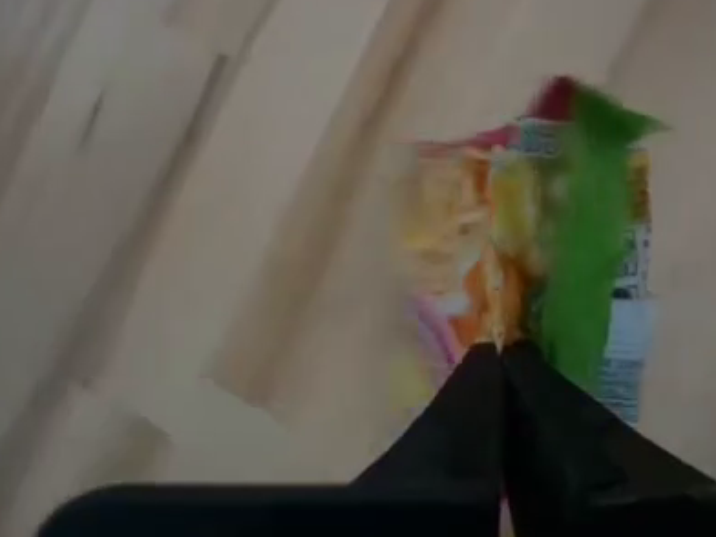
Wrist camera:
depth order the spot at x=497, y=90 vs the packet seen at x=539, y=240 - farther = spot at x=497, y=90
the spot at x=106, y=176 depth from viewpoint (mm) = 258
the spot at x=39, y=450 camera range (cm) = 27.3
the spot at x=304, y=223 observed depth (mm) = 244
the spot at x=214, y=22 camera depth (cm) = 24.5
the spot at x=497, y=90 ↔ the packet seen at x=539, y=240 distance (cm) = 13.0
